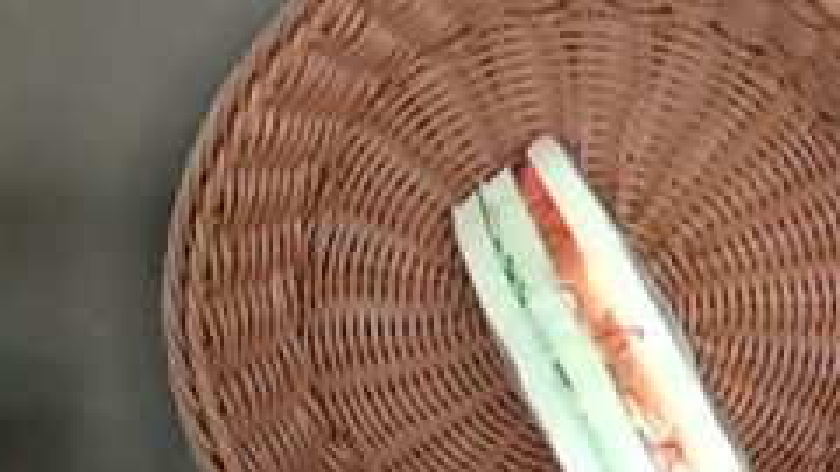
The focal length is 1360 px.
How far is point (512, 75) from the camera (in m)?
0.483
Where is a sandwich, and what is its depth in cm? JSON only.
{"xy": [596, 358], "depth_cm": 42.6}
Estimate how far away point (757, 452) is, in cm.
51.9
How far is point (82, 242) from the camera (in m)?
0.520
